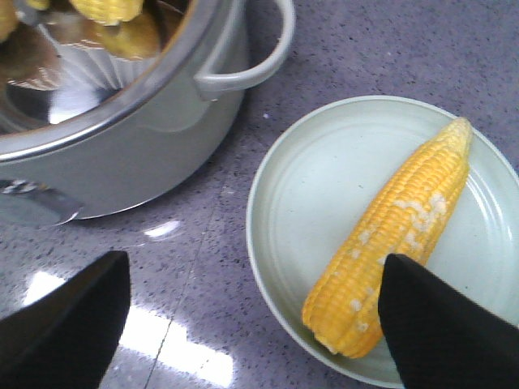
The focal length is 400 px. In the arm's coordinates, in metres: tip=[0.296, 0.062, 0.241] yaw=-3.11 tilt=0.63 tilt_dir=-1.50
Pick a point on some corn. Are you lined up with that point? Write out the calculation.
Corn: at (404, 220)
Going straight down, the gripper lands at: (261, 283)
Offset right in the image ~ 0.087 m
Offset up in the image ~ 0.040 m
Image right, in the arm's axes = (cos(yaw), sin(yaw)) = (cos(-3.11), sin(-3.11)) = (-1.000, -0.032)
Image up, in the arm's axes = (-sin(yaw), cos(yaw)) = (0.032, -1.000)
Move = offset right * image right + offset up * image up = 0.087 * (-1.000, -0.032) + 0.040 * (0.032, -1.000) = (-0.086, -0.043) m
Goal = tip + move = (0.296, 0.062) + (-0.086, -0.043) = (0.210, 0.019) m
Distance to move = sqrt((-0.086)**2 + (-0.043)**2) = 0.096 m
Lined up (within 0.02 m)? 0.096 >= 0.02, so no
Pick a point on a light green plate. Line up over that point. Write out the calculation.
Light green plate: at (318, 178)
Going straight down, the gripper lands at: (261, 283)
Offset right in the image ~ 0.042 m
Offset up in the image ~ 0.079 m
Image right, in the arm's axes = (cos(yaw), sin(yaw)) = (cos(-3.11), sin(-3.11)) = (-1.000, -0.032)
Image up, in the arm's axes = (-sin(yaw), cos(yaw)) = (0.032, -1.000)
Move = offset right * image right + offset up * image up = 0.042 * (-1.000, -0.032) + 0.079 * (0.032, -1.000) = (-0.039, -0.080) m
Goal = tip + move = (0.296, 0.062) + (-0.039, -0.080) = (0.257, -0.018) m
Distance to move = sqrt((-0.039)**2 + (-0.080)**2) = 0.089 m
Lined up before the move (within 0.02 m)? 0.089 >= 0.02, so no
